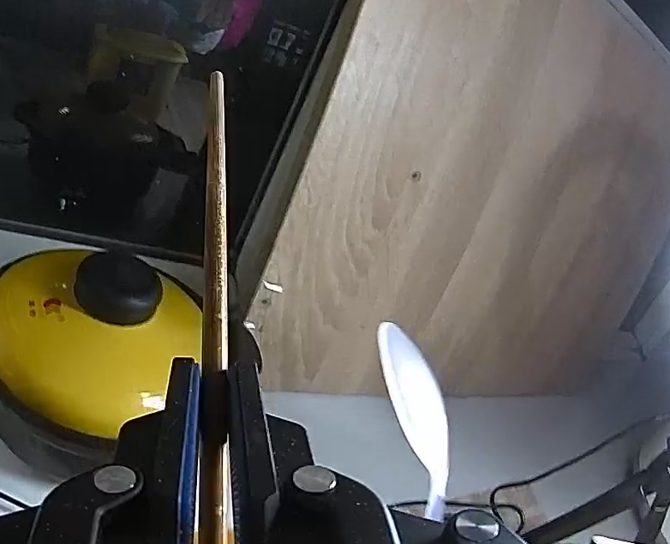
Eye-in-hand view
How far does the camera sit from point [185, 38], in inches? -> 14.2
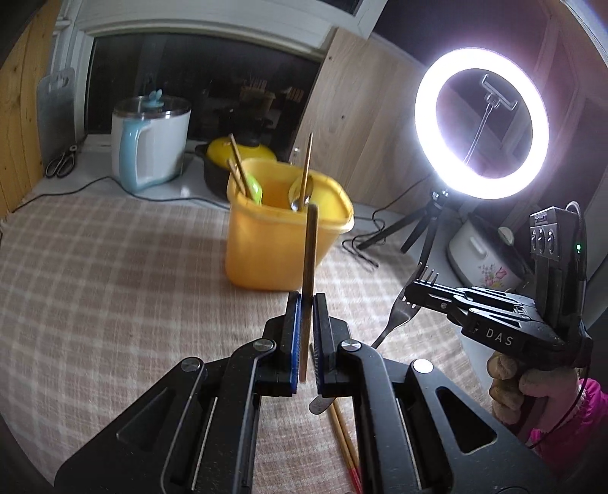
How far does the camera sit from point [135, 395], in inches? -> 5.8
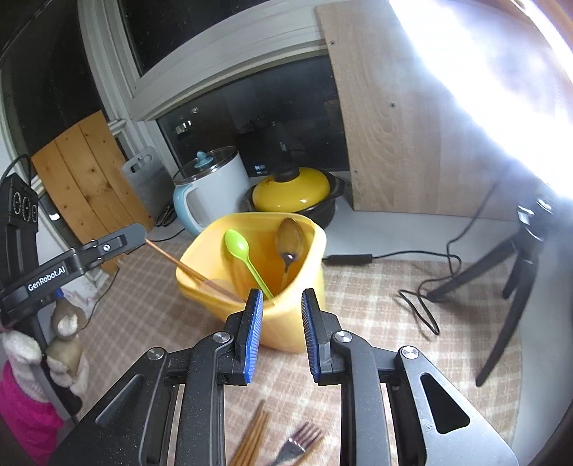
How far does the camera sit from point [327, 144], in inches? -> 19.0
